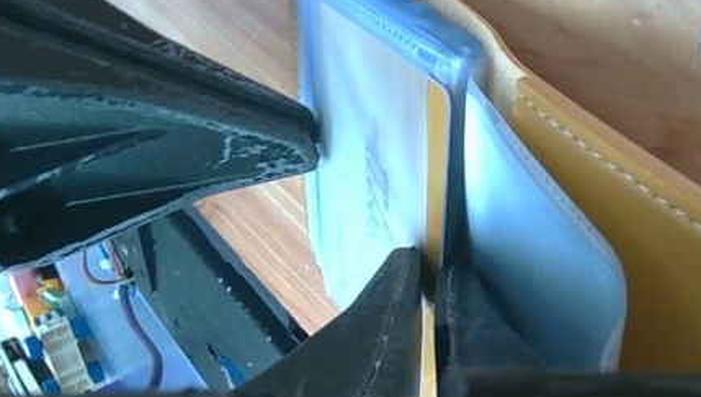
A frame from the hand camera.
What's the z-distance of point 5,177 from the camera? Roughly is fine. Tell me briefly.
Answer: Roughly 170 mm from the viewpoint.
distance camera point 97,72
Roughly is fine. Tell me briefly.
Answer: It's roughly 154 mm from the lens.
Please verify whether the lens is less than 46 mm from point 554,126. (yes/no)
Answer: No
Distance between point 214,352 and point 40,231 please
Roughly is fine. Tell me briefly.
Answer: Looks like 230 mm.
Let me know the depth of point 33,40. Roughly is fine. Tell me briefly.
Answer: The depth is 150 mm.
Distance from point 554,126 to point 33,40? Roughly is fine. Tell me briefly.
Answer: approx 106 mm
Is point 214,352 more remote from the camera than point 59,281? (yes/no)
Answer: No
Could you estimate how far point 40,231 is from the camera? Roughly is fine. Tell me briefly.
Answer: 185 mm, roughly.
